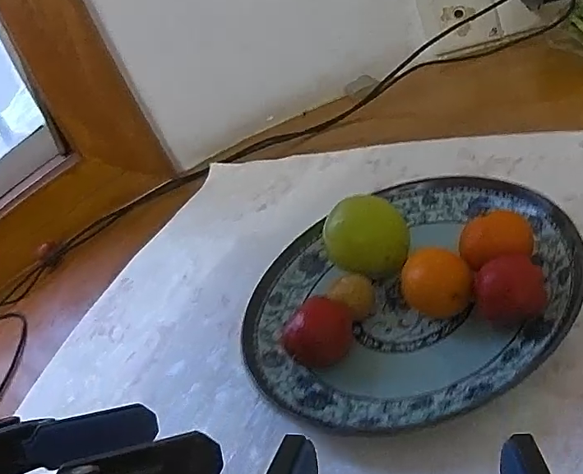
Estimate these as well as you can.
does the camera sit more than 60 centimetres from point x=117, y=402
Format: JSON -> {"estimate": false}
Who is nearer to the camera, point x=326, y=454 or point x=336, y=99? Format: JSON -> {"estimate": "point x=326, y=454"}
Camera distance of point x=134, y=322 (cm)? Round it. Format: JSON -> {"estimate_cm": 36}
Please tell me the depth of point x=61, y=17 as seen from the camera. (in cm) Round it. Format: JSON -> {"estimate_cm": 50}
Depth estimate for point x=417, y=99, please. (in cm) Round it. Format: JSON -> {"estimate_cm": 49}
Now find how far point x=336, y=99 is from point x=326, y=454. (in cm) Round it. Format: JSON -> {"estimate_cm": 46}
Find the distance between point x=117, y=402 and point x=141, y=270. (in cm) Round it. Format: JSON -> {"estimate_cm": 15}
